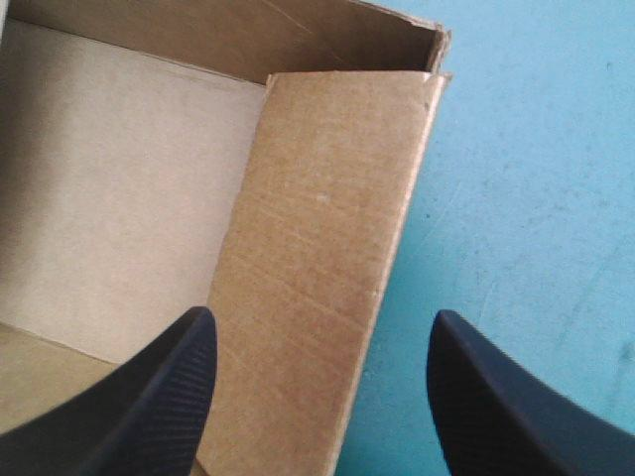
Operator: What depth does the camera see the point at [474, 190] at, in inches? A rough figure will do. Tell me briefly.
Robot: Seen from the camera, the point at [474, 190] lies at a depth of 10 in.
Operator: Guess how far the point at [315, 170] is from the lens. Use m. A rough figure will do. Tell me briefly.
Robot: The camera sees the point at [315, 170] at a depth of 0.19 m.
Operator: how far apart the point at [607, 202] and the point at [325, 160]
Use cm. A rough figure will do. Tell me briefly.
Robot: The real-world distance between the point at [607, 202] and the point at [325, 160] is approximately 16 cm.
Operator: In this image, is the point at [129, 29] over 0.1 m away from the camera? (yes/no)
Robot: Yes.
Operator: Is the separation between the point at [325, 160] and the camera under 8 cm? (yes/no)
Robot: No.
